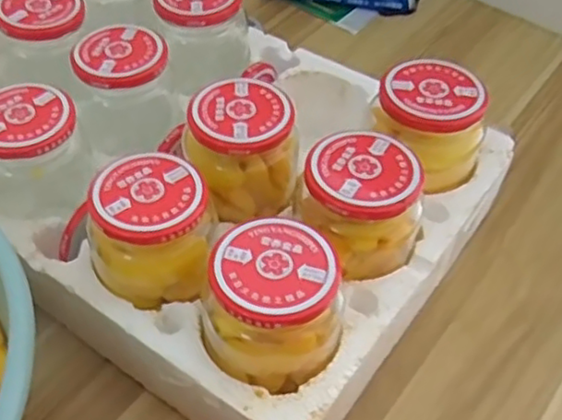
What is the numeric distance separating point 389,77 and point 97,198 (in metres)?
0.220

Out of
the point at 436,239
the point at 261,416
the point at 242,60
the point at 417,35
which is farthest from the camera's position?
the point at 417,35

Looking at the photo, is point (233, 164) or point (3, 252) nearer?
point (3, 252)

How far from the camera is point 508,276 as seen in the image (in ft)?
1.748

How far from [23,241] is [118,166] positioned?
9.4 cm

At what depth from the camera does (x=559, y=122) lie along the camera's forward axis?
2.140 feet

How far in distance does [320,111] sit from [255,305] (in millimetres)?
289

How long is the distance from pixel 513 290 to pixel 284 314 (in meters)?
0.256

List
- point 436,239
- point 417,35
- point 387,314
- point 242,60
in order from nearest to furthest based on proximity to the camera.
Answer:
1. point 387,314
2. point 436,239
3. point 242,60
4. point 417,35

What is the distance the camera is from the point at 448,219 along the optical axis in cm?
47.2

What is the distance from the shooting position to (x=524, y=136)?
2.051 ft

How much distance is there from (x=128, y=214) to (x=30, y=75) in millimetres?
213

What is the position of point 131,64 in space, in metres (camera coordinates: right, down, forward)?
(-0.110, -0.106, 0.478)

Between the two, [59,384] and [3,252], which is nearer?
[3,252]

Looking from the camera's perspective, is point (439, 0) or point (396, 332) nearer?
point (396, 332)

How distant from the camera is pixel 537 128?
0.638 metres

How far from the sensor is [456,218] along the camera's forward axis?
0.469 meters

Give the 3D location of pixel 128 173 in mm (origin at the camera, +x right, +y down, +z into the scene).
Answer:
(-94, -23, 400)

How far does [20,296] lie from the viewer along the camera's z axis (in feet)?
1.152

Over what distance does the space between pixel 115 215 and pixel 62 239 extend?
0.280 feet

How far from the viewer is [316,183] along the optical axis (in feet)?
1.317

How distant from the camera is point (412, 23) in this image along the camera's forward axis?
2.498 ft

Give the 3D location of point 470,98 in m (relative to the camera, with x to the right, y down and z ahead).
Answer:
(0.126, -0.075, 0.462)
